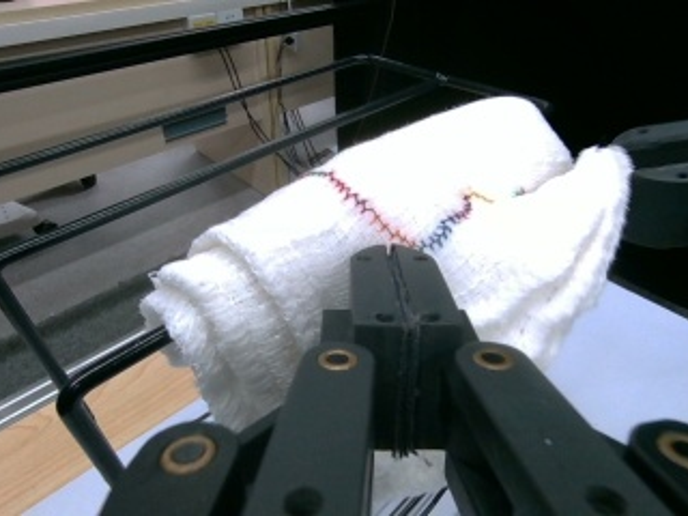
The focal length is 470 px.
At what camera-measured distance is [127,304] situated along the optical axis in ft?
4.36

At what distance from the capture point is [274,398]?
0.10 m

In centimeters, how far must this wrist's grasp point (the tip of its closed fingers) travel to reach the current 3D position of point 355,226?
1.6

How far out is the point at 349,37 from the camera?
127.6cm

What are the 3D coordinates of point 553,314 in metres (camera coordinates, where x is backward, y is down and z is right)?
(-0.125, 0.015, 0.056)

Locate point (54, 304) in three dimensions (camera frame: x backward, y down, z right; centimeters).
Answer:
(-132.3, 13.2, -82.9)

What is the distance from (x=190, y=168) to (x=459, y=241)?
1.95m

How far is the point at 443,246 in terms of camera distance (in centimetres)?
12.4

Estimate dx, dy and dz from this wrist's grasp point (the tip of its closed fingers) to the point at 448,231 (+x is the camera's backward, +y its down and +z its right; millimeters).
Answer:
(-12, -15, 19)

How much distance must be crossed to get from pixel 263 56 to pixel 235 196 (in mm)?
535

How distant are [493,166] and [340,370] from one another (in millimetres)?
100

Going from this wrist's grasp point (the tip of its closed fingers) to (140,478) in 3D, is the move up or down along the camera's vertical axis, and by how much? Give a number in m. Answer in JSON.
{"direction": "down", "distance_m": 0.017}

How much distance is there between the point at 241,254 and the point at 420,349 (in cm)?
5.0

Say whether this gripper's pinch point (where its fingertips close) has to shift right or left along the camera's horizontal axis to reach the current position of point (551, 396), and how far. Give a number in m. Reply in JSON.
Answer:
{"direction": "right", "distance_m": 0.018}

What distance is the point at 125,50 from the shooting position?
2.819 ft

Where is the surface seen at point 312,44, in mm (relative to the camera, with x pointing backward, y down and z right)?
(-1516, -697, -102)

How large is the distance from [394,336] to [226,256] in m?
0.05

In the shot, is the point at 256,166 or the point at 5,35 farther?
the point at 256,166

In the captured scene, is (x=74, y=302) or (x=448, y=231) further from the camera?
(x=74, y=302)

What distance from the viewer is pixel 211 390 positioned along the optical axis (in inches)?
3.67

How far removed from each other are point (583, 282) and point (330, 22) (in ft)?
3.96

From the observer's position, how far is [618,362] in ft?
1.39

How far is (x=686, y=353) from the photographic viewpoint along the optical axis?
43.3cm

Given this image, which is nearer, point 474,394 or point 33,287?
point 474,394

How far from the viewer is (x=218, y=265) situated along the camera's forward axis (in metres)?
0.11

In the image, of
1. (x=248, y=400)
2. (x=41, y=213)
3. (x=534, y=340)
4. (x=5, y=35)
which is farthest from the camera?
(x=41, y=213)

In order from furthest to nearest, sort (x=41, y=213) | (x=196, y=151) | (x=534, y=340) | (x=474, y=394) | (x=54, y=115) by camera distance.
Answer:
(x=196, y=151) → (x=41, y=213) → (x=54, y=115) → (x=534, y=340) → (x=474, y=394)
